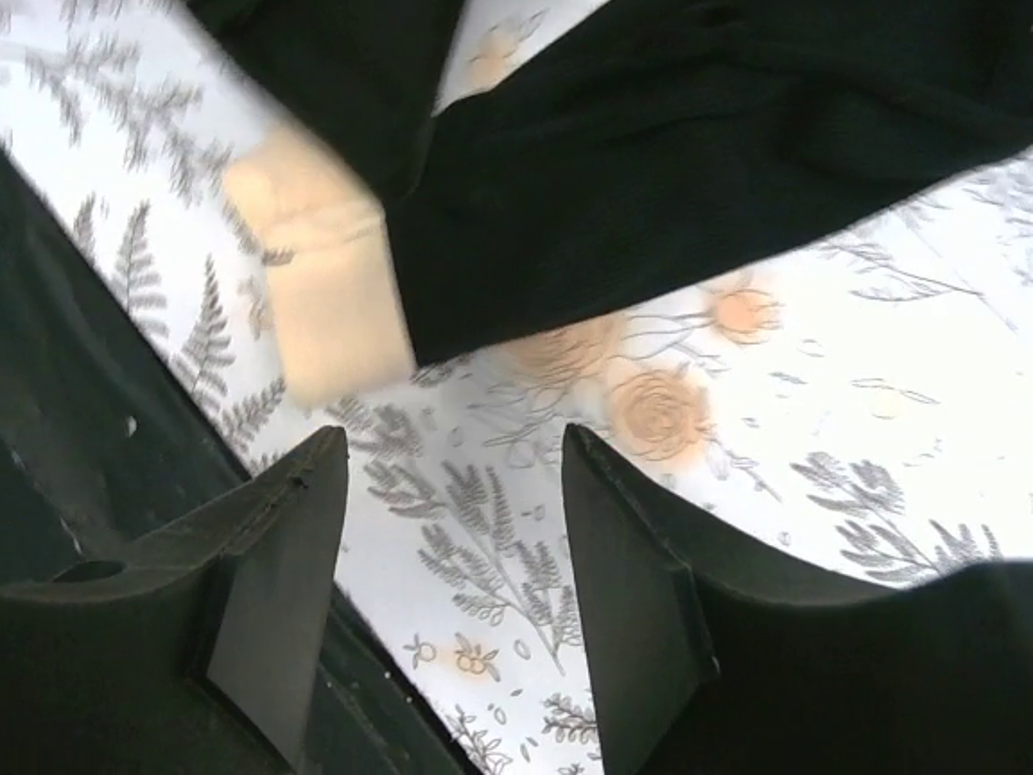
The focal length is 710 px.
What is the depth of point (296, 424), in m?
0.228
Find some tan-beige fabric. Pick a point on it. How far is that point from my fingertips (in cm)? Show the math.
Where the fingertips would meet: pixel (453, 443), depth ≈ 14.9 cm
Tan-beige fabric: pixel (309, 210), depth ≈ 21.0 cm
Forward = object depth − fingertip depth = 21.0 − 14.9 = 6.1 cm
Right of the fingertips ≈ -4.4 cm
Down from the fingertips ≈ -6.1 cm
Distance = √(forward² + right² + down²) = √(6.1² + (-4.4)² + (-6.1)²) = 9.7 cm
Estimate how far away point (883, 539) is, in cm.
20.2
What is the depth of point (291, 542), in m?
0.100
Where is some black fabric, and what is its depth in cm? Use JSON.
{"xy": [804, 70], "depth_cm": 19.4}
